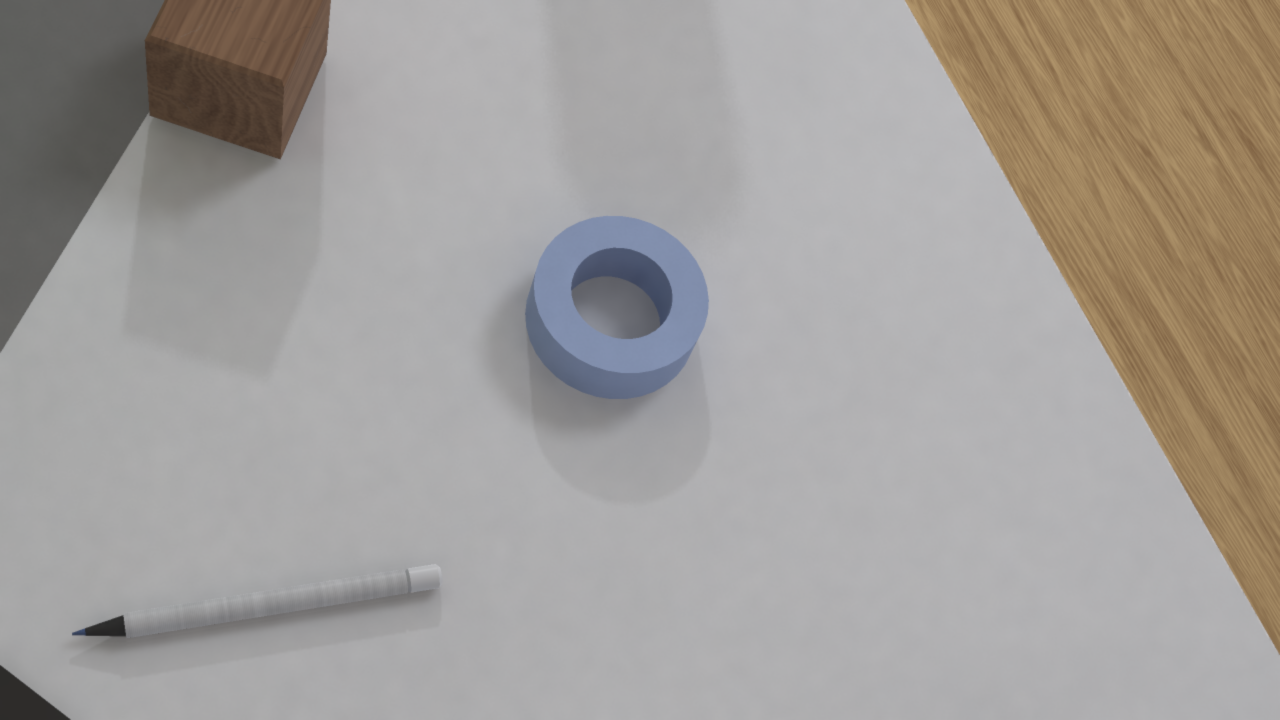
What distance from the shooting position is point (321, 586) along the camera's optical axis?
1.732 feet

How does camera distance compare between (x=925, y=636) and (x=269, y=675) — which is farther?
(x=925, y=636)

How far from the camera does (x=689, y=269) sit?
0.584 m

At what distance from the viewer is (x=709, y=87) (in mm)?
639

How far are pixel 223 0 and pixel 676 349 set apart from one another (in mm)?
174

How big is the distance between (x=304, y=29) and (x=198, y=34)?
1.24 inches

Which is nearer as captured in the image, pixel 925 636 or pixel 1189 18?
pixel 925 636

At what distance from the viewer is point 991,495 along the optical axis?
0.591 meters

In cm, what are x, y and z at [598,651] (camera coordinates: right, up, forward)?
(-1.2, -8.5, 54.3)

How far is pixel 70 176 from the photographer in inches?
22.69

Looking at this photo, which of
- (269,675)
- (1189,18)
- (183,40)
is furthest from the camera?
(1189,18)

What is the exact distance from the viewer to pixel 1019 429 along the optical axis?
0.604 meters

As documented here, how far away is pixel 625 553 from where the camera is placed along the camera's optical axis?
55.8 centimetres

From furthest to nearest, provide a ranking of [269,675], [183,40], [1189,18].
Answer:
[1189,18] → [183,40] → [269,675]

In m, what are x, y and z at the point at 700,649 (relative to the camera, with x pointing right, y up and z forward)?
(0.018, -0.086, 0.549)

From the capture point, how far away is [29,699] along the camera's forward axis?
50.2 cm

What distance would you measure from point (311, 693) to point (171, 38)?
198mm

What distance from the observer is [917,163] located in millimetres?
643

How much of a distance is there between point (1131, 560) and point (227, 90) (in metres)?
0.318

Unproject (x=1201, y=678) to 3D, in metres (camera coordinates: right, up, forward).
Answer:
(0.174, -0.099, 0.578)

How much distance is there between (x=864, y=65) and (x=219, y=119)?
0.741 feet

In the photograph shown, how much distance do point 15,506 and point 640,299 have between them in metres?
0.200
